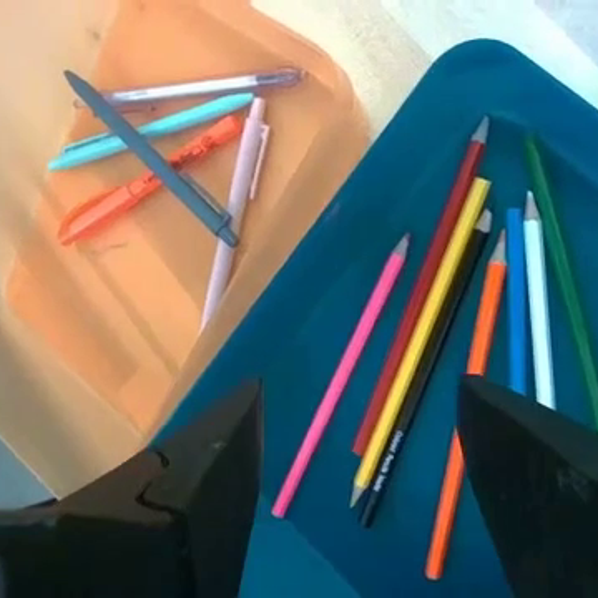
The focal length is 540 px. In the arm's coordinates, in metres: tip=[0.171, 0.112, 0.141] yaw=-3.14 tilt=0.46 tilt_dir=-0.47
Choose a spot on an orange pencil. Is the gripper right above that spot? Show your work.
Orange pencil: at (497, 263)
Spot straight below the gripper: (463, 296)
Offset right in the picture ≈ 0.014 m
Offset up in the picture ≈ 0.016 m
Picture right, in the arm's axes = (cos(yaw), sin(yaw)) = (cos(-3.14), sin(-3.14)) = (-1.000, -0.002)
Picture up, in the arm's axes = (-sin(yaw), cos(yaw)) = (0.002, -1.000)
Move = offset right · picture right + offset up · picture up = 0.014 · (-1.000, -0.002) + 0.016 · (0.002, -1.000) = (-0.014, -0.016) m
Target = tip + move = (0.171, 0.112) + (-0.014, -0.016) = (0.157, 0.096) m
Distance to move = √((-0.014)² + (-0.016)²) = 0.021 m
Lined up (within 0.02 m)? 0.021 ≥ 0.02, so no
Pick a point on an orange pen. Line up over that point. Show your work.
Orange pen: at (95, 213)
Spot straight below the gripper: (463, 296)
Offset right in the picture ≈ -0.218 m
Offset up in the picture ≈ 0.038 m
Picture right, in the arm's axes = (cos(yaw), sin(yaw)) = (cos(-3.14), sin(-3.14)) = (-1.000, -0.002)
Picture up, in the arm's axes = (-sin(yaw), cos(yaw)) = (0.002, -1.000)
Move = offset right · picture right + offset up · picture up = -0.218 · (-1.000, -0.002) + 0.038 · (0.002, -1.000) = (0.218, -0.038) m
Target = tip + move = (0.171, 0.112) + (0.218, -0.038) = (0.389, 0.074) m
Distance to move = √(0.218² + (-0.038)²) = 0.221 m
Lined up before the move (within 0.02 m)? 0.221 ≥ 0.02, so no
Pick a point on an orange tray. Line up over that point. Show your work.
Orange tray: at (50, 326)
Spot straight below the gripper: (463, 296)
Offset right in the picture ≈ -0.265 m
Offset up in the picture ≈ -0.036 m
Picture right, in the arm's axes = (cos(yaw), sin(yaw)) = (cos(-3.14), sin(-3.14)) = (-1.000, -0.002)
Picture up, in the arm's axes = (-sin(yaw), cos(yaw)) = (0.002, -1.000)
Move = offset right · picture right + offset up · picture up = -0.265 · (-1.000, -0.002) + (-0.036) · (0.002, -1.000) = (0.265, 0.037) m
Target = tip + move = (0.171, 0.112) + (0.265, 0.037) = (0.436, 0.149) m
Distance to move = √(0.265² + 0.037²) = 0.268 m
Lined up before the move (within 0.02 m)? 0.268 ≥ 0.02, so no
